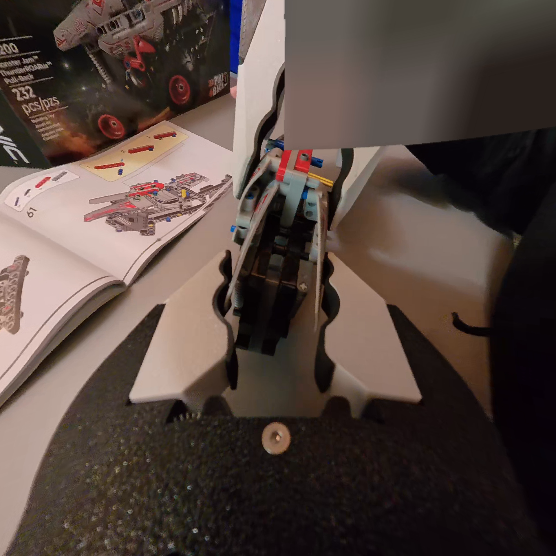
**camera to the open instruction booklet at pixel column 105, row 225 longer than camera to the partly built lego vehicle at pixel column 279, row 210? Write 1 for yes and 0 for no.**
1

**If I drew a straight line from the partly built lego vehicle at pixel column 279, row 210 to the open instruction booklet at pixel column 105, row 225, how long would it be? Reply in plain English.**
It's about 14.2 cm.

**Which is closer: pixel column 424, row 339, pixel column 30, row 16? Reply in plain English.**
Pixel column 424, row 339 is closest.

**What is the distance between the camera and pixel column 287, row 327? Reply in plain English.**
13.9 cm from the camera.

**How far away from the viewer does pixel column 530, row 483 sit? Reply in plain English.**
I'd estimate 15.0 cm.

